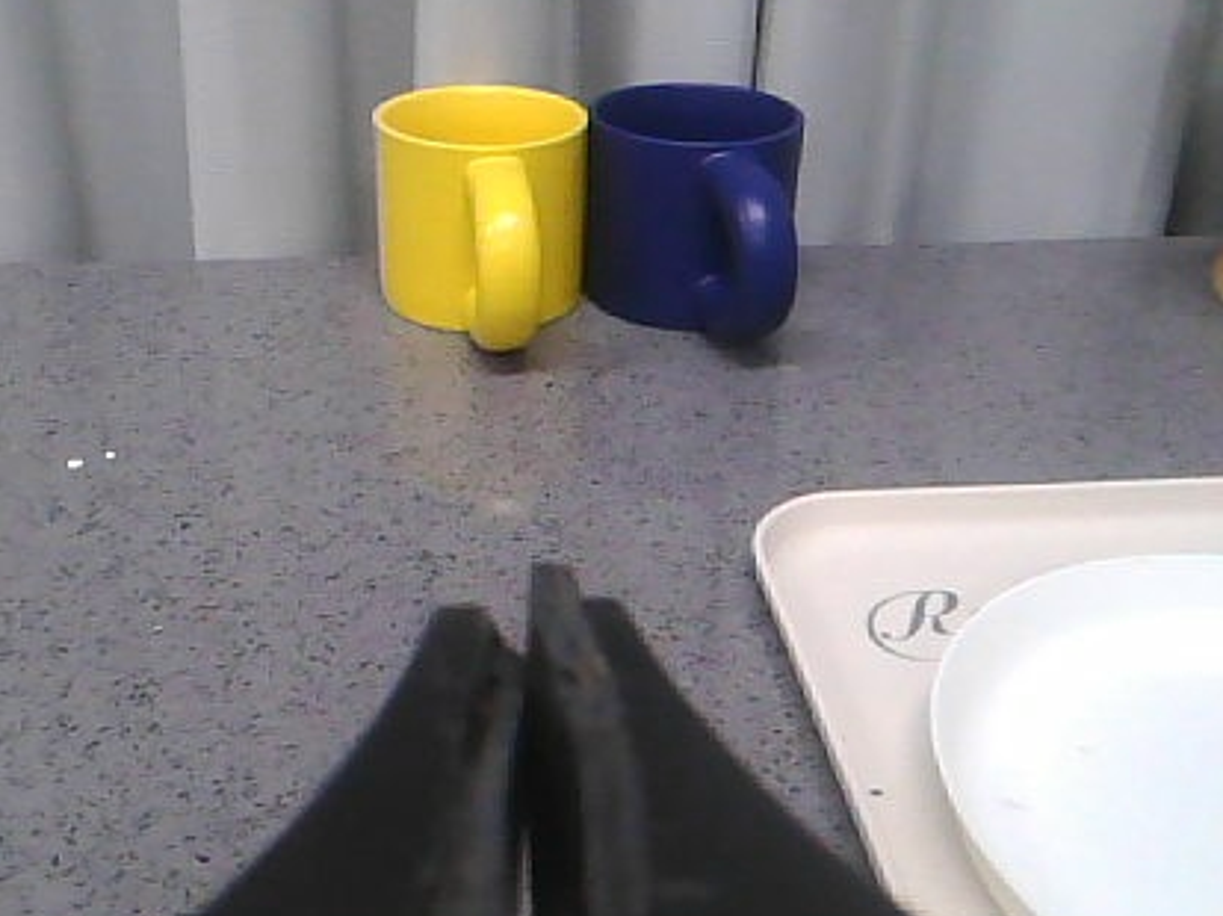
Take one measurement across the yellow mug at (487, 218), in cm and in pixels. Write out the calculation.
True span ≈ 8.5 cm
Endpoints: (379, 218), (583, 218)
Span in the image = 583 - 379 = 204 px
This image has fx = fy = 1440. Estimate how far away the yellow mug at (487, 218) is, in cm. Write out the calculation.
Depth = focal length × true span / span in the image = 1440 × 8.5 / 204 = 60.0 cm
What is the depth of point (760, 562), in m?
0.431
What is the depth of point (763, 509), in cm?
47.8
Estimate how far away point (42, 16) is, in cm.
64.2
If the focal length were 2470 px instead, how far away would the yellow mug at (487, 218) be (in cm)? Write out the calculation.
Depth = focal length × true span / span in the image = 2470 × 8.5 / 204 = 102.9 cm
